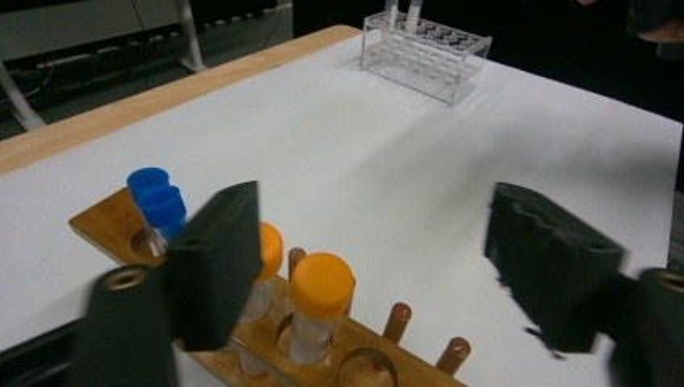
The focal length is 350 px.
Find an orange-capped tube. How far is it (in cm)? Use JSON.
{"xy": [321, 281], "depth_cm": 11.6}
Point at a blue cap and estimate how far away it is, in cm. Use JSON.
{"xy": [149, 178], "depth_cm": 15.4}
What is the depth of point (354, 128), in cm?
41.2
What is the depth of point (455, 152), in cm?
39.1
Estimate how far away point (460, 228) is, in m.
0.308
